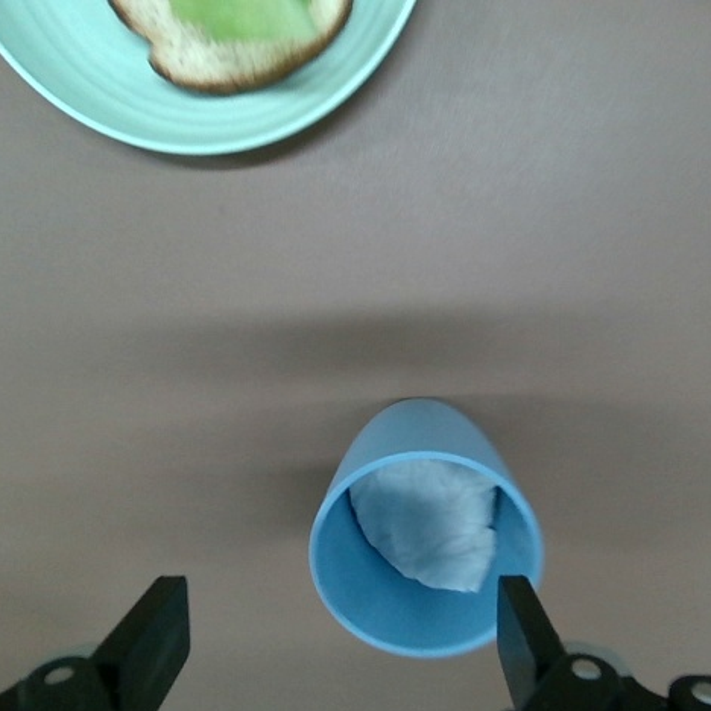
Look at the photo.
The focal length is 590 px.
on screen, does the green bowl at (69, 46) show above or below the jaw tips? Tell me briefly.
In the photo, the green bowl at (69, 46) is above the jaw tips.
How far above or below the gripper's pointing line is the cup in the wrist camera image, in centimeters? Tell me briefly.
Shift 3.7cm down to line up.
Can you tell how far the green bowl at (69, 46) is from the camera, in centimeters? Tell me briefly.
I'd estimate 24.7cm.
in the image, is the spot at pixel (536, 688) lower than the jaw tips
Yes.
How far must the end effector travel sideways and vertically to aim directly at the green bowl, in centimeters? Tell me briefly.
Just 12.2cm to the left and 19.2cm up.
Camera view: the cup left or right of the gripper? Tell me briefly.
Going by the photo, right.
